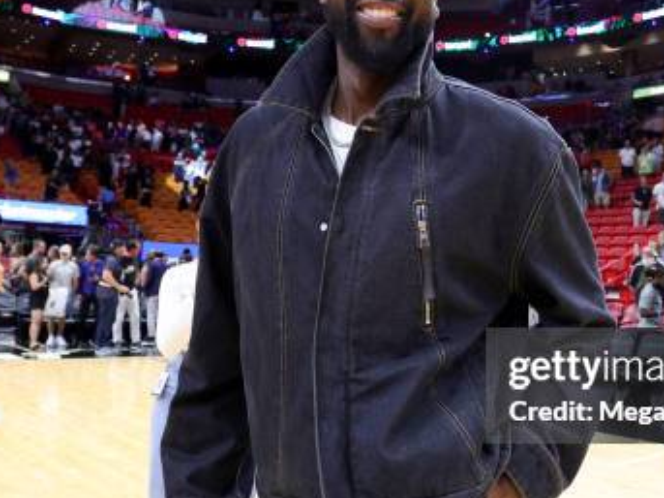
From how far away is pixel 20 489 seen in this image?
16.4 feet

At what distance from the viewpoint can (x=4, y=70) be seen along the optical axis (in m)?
27.9

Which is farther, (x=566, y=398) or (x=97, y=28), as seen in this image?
(x=97, y=28)

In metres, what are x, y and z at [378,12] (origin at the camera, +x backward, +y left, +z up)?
(-1.19, -0.07, 0.35)

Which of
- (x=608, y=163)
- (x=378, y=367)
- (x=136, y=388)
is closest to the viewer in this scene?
(x=378, y=367)

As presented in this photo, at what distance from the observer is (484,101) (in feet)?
3.81

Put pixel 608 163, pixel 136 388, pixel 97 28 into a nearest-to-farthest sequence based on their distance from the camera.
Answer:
pixel 136 388, pixel 608 163, pixel 97 28

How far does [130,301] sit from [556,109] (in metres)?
20.4

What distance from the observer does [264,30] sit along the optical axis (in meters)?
33.0

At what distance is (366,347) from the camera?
1.07 metres

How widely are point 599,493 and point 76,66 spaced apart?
29.2m

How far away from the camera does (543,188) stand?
112 cm

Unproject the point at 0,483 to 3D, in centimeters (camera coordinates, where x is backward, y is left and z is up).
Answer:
(-513, 207, -147)

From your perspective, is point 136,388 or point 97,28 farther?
point 97,28

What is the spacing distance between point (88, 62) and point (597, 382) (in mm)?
33730

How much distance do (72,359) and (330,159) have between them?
11.8 meters

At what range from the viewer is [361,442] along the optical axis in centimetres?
105

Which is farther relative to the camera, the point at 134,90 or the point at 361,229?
the point at 134,90

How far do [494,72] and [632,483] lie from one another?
27689 millimetres

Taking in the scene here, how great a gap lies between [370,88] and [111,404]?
758 cm

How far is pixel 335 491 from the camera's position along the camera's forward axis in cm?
106

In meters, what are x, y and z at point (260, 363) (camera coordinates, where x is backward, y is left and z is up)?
(-1.18, 0.10, -0.17)

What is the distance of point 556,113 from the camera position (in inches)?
1155
